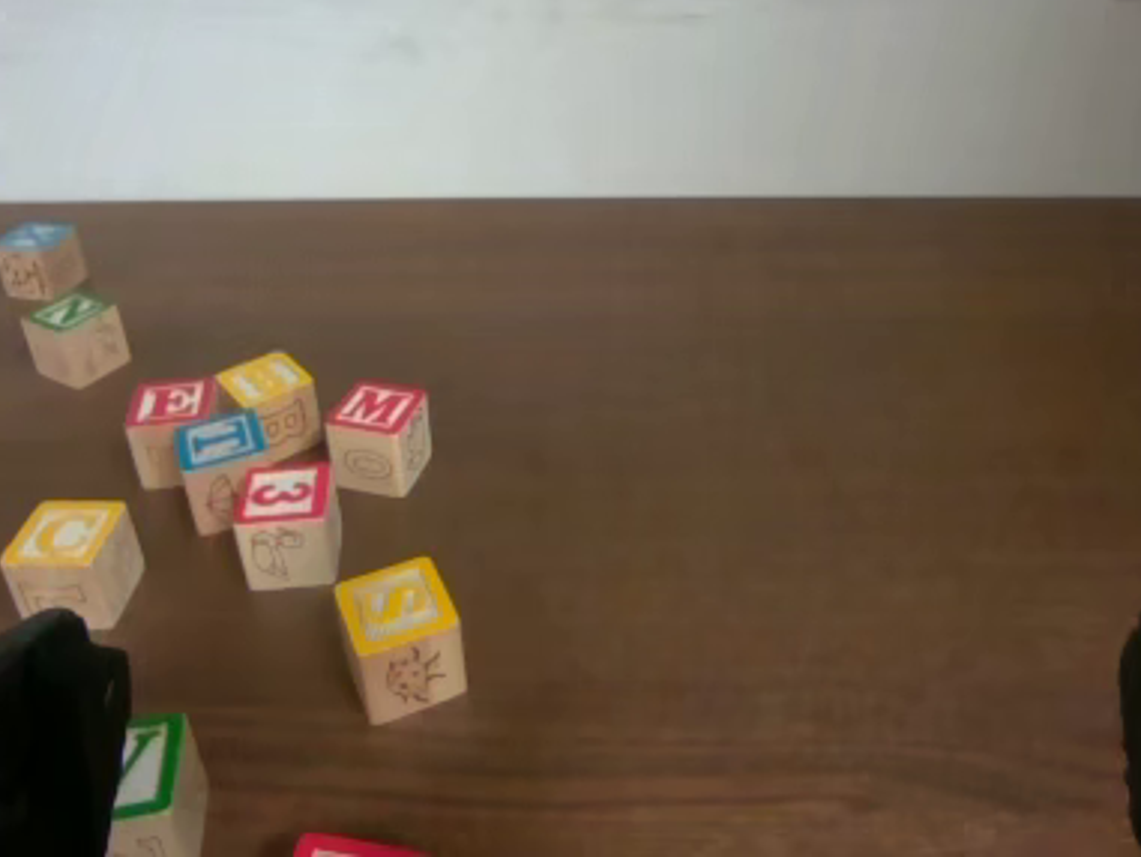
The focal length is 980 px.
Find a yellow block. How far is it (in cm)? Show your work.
Location: (396, 606)
Opposite edges: (348, 622), (444, 590)
Size in pixels = √((444 − 348)² + (622 − 590)²) = 101 px
Actual size ≈ 2.9 cm
Depth = focal length × actual size / size in pixels = 980 × 2.9 / 101 = 28.1 cm
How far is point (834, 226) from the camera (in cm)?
59.6
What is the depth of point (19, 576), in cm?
30.6
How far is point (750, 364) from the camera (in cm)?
45.9
